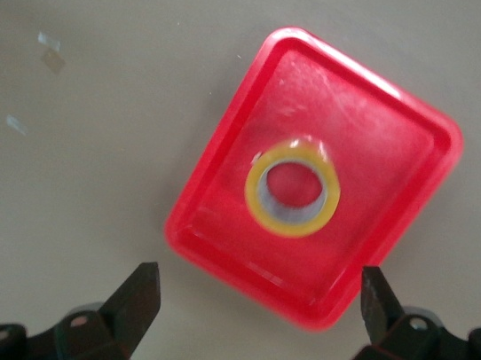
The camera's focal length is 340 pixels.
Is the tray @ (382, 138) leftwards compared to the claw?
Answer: No.
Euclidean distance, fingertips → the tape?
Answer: ~259 mm.
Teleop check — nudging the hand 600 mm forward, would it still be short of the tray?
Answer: No.
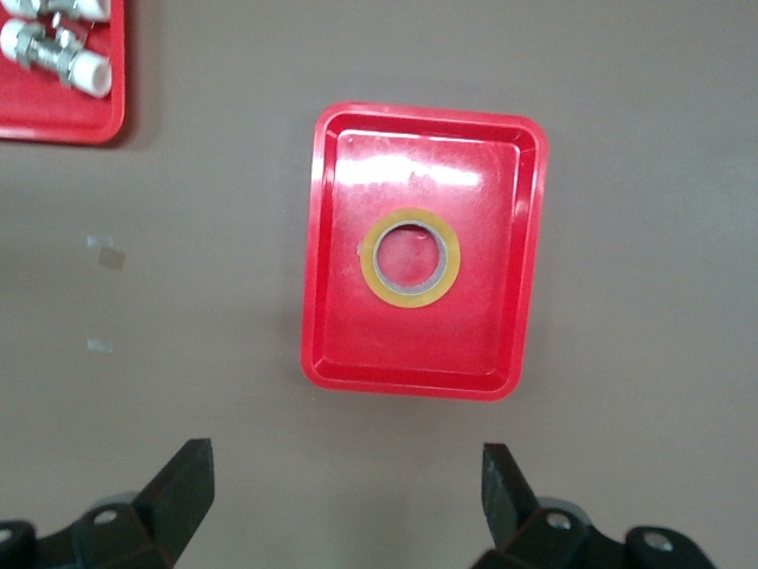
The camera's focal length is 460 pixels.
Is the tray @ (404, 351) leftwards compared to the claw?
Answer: No.
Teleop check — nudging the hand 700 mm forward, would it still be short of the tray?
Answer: No.
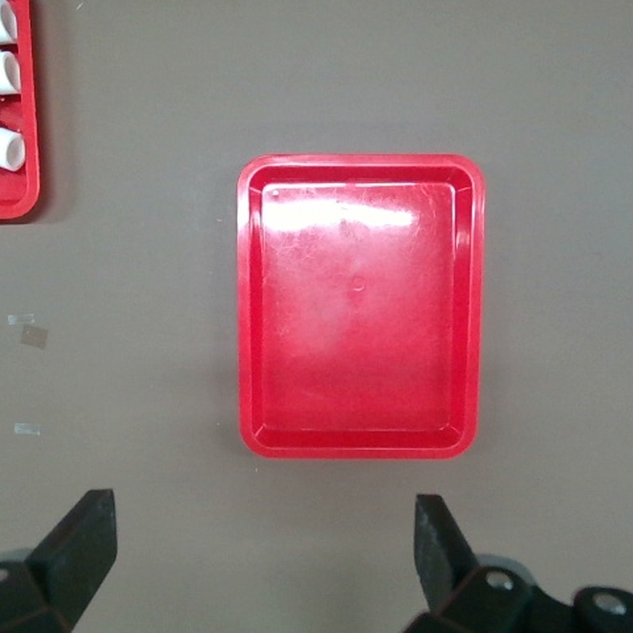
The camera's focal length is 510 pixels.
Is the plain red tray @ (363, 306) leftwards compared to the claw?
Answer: No.
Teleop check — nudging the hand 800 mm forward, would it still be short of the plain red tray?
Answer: No.
